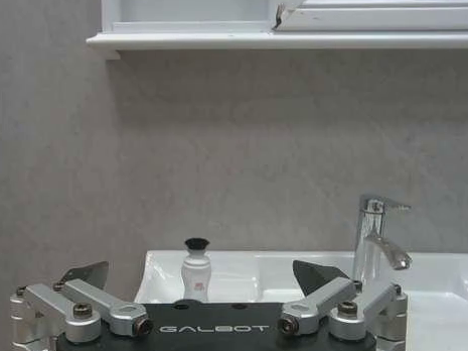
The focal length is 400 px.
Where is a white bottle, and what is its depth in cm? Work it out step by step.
Position in the image: (195, 268)
Edge pixels: (181, 270), (210, 270)
Apparent span = 210 - 181 = 29 px
Actual span ≈ 4.1 cm
Distance from the camera = focal length * actual span / apparent span = 400 * 4.1 / 29 = 56.6 cm
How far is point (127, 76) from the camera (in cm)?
74.5
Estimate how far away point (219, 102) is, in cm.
73.6
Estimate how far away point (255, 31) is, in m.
0.628
